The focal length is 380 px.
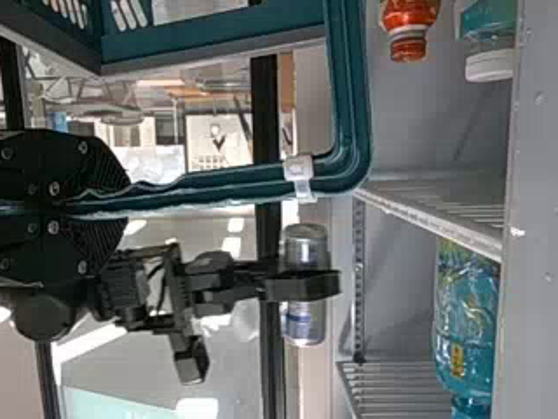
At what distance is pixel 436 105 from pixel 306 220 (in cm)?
24.9

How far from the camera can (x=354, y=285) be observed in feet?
1.94

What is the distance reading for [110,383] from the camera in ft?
2.41

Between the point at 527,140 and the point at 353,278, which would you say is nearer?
the point at 527,140

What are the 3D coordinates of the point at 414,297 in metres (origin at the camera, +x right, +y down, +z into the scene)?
(0.207, 0.136, 0.602)

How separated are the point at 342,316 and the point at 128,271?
0.34m

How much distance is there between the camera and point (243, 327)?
2.129 ft

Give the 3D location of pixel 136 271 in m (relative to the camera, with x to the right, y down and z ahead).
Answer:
(-0.170, 0.074, 0.439)

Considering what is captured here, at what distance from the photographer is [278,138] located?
562 millimetres

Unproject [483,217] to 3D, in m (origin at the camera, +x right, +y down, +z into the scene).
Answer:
(0.129, 0.005, 0.249)

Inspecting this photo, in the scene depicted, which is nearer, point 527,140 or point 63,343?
point 527,140

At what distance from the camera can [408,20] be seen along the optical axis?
0.42 m

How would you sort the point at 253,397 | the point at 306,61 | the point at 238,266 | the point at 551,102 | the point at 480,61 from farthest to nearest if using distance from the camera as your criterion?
the point at 253,397 > the point at 306,61 > the point at 238,266 > the point at 480,61 > the point at 551,102

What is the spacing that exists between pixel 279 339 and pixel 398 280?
0.676ft

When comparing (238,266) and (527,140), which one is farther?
(238,266)

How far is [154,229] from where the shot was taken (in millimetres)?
657

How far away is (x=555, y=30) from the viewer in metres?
0.08

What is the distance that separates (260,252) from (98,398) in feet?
1.65

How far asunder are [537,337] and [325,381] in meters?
0.59

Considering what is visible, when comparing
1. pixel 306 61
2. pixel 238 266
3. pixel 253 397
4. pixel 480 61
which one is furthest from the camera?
pixel 253 397

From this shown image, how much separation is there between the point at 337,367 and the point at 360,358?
4.6cm

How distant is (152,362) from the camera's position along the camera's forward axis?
2.305 feet

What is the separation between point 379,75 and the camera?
0.55m
